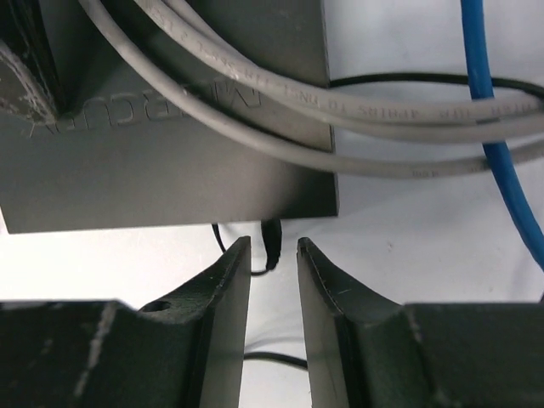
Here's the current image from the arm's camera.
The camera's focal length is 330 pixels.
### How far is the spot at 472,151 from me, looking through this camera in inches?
5.5 inches

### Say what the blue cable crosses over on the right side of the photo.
The blue cable crosses over the grey cables and a thin black cable.

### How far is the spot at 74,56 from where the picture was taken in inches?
5.3 inches

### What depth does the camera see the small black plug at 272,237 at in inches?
6.1 inches

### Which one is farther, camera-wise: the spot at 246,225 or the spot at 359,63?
The spot at 246,225

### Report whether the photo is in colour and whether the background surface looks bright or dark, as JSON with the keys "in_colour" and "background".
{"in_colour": true, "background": "bright"}

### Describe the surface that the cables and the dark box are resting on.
They are on a plain white surface with a few small dark specks.

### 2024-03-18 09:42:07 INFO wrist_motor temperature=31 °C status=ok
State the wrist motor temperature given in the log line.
The wrist motor temperature is 31 °C.

